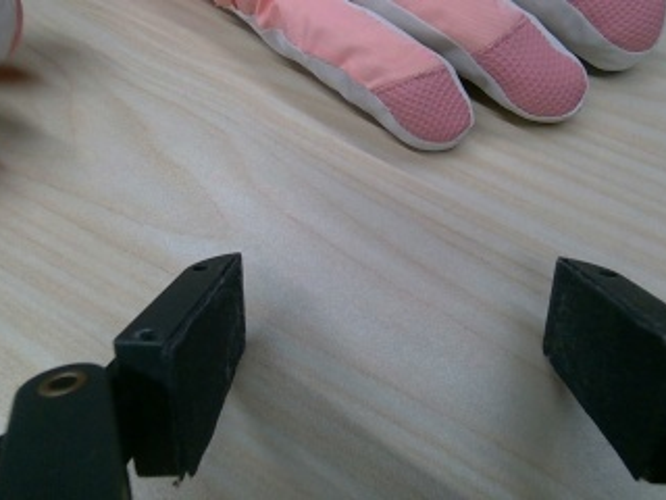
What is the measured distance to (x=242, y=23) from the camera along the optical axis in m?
0.167

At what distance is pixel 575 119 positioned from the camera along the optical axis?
13.9 cm

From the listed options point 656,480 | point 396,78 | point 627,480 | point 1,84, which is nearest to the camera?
point 656,480

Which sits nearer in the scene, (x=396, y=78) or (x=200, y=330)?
(x=200, y=330)

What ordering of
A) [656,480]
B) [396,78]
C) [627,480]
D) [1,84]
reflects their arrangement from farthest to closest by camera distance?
[1,84], [396,78], [627,480], [656,480]

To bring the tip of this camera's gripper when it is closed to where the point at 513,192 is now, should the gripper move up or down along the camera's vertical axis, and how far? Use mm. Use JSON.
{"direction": "up", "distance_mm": 23}

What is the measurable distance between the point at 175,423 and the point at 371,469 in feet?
0.155

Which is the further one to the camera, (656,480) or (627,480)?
(627,480)

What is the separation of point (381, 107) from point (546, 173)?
0.051 metres

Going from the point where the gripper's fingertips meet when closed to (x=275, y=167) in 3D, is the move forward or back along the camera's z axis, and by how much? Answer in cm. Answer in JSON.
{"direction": "forward", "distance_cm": 2.1}

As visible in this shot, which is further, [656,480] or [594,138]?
[594,138]

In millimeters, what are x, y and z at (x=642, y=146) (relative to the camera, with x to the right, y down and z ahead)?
(94, -31, 132)

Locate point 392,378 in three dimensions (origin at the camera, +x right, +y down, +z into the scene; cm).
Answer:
(1.3, 2.9, 10.2)

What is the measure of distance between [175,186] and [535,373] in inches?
4.18

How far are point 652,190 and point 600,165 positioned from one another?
0.051 ft

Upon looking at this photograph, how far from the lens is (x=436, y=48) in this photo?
12.9 cm

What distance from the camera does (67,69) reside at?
0.514 feet

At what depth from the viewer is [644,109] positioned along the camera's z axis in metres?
0.140

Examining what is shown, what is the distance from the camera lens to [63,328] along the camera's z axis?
111mm

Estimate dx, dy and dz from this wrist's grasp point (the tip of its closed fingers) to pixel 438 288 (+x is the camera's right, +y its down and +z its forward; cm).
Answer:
(1.3, 0.3, 0.0)

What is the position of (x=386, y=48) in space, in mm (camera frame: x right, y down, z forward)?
(15, -55, 122)

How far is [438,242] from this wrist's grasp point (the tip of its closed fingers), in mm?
18

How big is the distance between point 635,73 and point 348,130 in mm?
101

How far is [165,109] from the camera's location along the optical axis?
146 millimetres

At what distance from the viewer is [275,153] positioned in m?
0.135

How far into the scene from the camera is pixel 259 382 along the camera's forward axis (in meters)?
0.103

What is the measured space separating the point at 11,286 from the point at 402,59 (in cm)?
11.7
